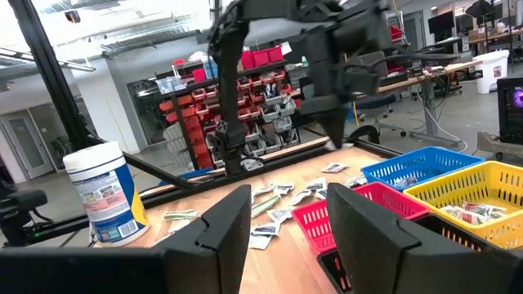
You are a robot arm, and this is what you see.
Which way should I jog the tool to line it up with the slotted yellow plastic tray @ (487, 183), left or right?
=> right
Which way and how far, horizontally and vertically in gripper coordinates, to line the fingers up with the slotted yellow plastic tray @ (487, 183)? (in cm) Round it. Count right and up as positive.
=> (32, -13)
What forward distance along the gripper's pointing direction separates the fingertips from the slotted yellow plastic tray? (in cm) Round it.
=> 25
